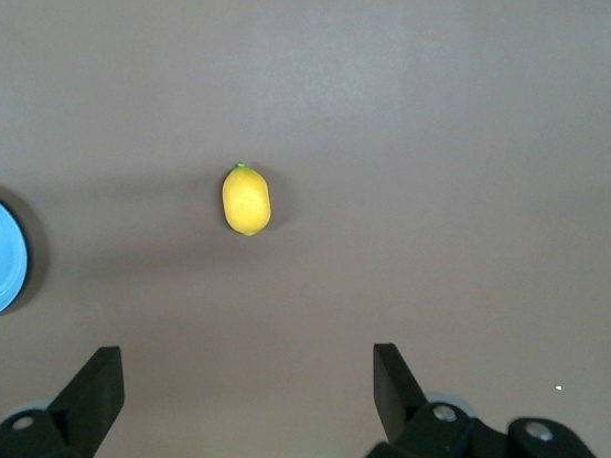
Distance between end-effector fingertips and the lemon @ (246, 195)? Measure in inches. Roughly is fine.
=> Approximately 14 inches.
